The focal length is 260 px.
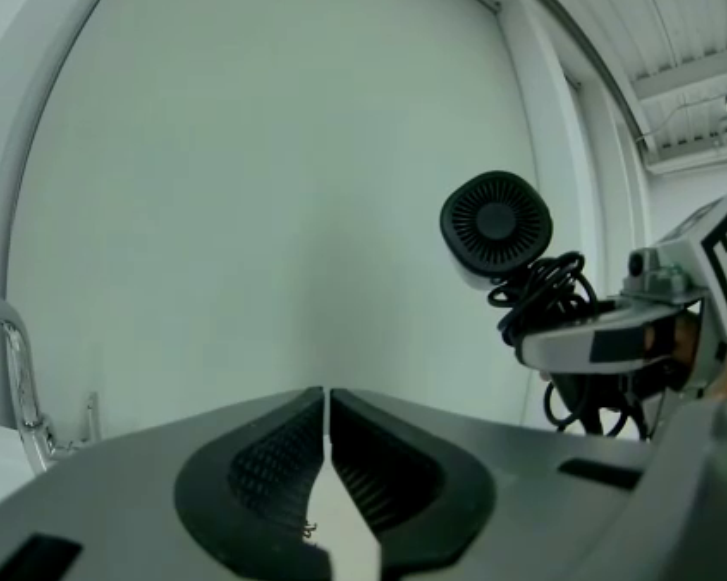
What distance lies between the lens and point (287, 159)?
0.471 meters

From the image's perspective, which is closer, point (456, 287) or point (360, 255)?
point (360, 255)

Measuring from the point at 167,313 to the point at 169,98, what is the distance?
43.0cm

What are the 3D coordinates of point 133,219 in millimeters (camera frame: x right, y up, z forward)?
(-407, 120, 343)

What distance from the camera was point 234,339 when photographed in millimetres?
445

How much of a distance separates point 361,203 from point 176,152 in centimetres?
39.9

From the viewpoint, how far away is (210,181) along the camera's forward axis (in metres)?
0.405

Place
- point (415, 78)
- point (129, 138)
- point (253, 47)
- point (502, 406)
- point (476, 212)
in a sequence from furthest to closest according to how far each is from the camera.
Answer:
point (502, 406)
point (415, 78)
point (253, 47)
point (129, 138)
point (476, 212)

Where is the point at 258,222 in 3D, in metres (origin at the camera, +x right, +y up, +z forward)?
(-0.198, 0.128, 0.454)

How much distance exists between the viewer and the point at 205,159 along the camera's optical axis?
1.296 ft

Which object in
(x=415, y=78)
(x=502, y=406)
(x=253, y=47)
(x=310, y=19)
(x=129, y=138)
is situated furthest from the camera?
(x=502, y=406)

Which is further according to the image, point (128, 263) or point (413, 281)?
point (413, 281)

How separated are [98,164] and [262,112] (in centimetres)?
34.5

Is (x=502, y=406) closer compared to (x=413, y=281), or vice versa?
(x=413, y=281)

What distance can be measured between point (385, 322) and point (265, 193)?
1.257 ft

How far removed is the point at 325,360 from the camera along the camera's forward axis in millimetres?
534

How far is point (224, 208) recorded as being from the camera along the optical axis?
1.383 feet

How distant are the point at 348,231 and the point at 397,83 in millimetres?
470

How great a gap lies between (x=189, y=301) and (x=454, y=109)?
35.60 inches

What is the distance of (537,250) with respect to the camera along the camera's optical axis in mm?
151

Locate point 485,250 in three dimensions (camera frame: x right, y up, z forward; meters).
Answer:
(0.082, 0.026, 0.166)

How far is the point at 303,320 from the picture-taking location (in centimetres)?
50.7

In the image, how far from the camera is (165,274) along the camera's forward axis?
380 mm
